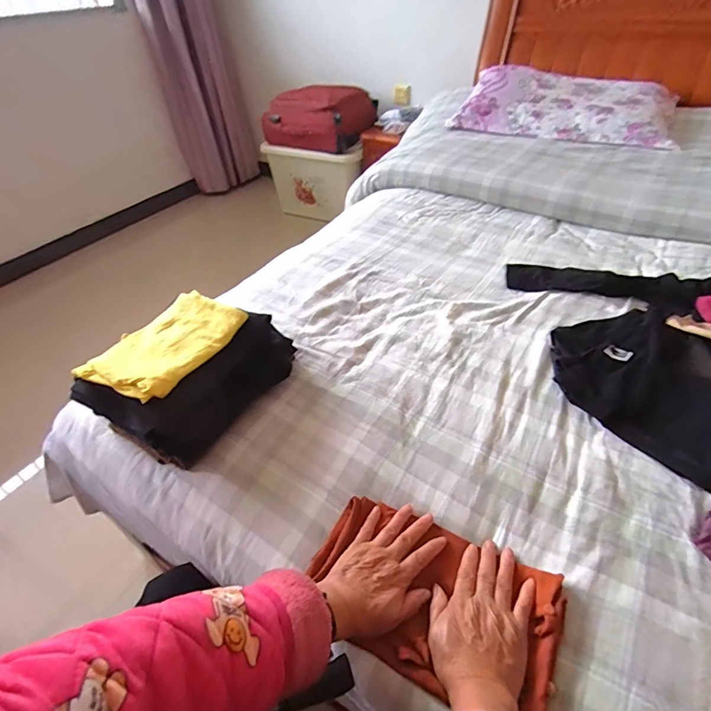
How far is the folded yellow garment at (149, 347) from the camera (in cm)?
64.4
